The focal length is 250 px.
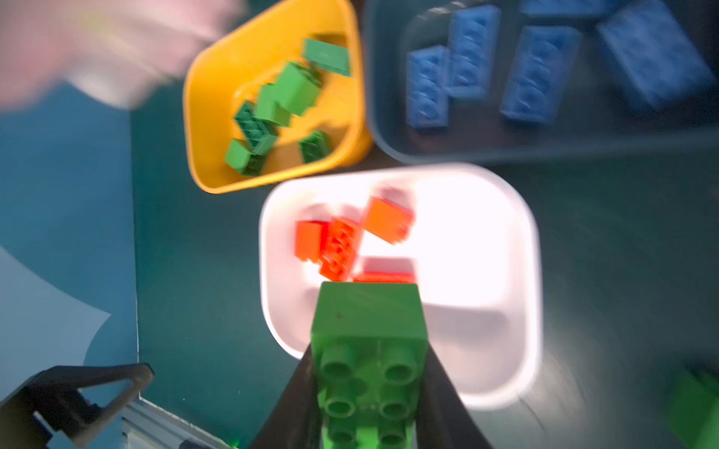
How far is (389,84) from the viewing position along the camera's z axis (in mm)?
242

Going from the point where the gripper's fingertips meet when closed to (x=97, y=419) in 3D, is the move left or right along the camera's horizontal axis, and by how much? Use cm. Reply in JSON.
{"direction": "left", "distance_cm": 21.3}

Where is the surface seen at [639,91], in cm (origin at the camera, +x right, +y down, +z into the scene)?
(19.5, -7.4, 17.6)

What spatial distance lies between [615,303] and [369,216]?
0.208 meters

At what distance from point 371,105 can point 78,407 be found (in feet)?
1.081

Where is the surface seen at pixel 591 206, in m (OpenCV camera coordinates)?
(0.184, 0.001, 0.202)

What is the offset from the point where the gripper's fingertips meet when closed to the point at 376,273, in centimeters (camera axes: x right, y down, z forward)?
(1.8, 2.0, 18.6)

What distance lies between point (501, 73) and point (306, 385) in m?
0.266

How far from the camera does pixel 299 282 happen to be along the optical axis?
0.296 m

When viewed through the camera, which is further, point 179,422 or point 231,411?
point 179,422

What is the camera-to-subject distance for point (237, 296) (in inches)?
14.93

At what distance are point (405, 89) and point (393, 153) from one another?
0.091 meters

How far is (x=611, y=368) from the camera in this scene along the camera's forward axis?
197 mm

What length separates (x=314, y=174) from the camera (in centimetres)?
28.1

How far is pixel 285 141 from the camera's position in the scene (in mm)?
334

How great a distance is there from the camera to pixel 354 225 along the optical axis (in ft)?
0.881

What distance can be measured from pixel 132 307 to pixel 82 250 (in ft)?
0.448

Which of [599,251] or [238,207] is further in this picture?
[238,207]

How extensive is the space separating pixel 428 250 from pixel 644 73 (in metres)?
0.199

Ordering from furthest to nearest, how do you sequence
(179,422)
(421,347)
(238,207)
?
(179,422)
(238,207)
(421,347)

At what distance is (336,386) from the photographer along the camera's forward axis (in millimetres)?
75

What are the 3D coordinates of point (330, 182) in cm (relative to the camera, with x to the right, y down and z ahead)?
(-3.0, -2.1, 24.2)

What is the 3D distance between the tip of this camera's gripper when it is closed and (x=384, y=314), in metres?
0.028

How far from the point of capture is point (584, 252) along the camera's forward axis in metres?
0.204

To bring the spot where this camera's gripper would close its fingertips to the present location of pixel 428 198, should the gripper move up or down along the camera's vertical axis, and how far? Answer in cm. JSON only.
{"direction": "up", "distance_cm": 5.8}

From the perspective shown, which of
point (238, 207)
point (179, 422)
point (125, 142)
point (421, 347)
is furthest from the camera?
point (125, 142)
